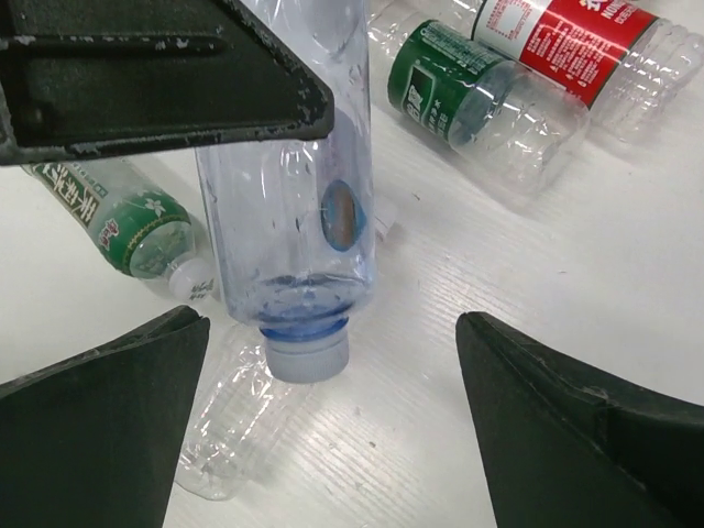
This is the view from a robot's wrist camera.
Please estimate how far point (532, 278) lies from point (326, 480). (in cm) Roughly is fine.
19 centimetres.
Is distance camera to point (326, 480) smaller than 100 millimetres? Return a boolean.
False
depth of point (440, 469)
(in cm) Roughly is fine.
30 centimetres.
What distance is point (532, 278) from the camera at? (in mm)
310 millimetres.
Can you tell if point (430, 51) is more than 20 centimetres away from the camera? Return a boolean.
True
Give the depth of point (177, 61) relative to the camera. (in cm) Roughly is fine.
11 centimetres.
